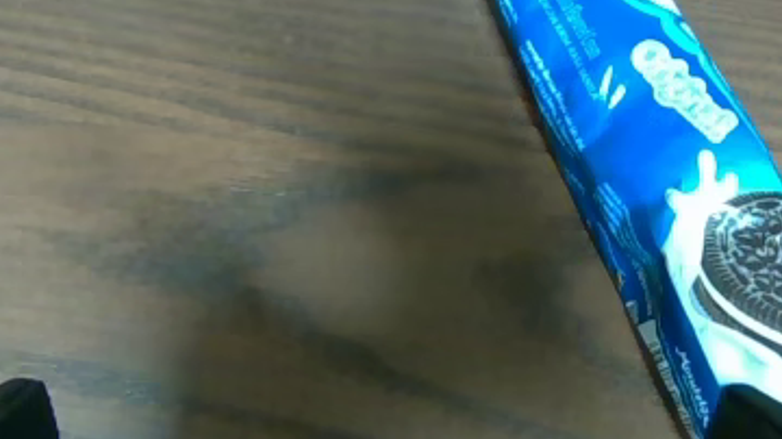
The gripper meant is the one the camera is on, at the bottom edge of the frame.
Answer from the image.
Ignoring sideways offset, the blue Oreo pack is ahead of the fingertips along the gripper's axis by 7.7 centimeters.
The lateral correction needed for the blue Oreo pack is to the right.
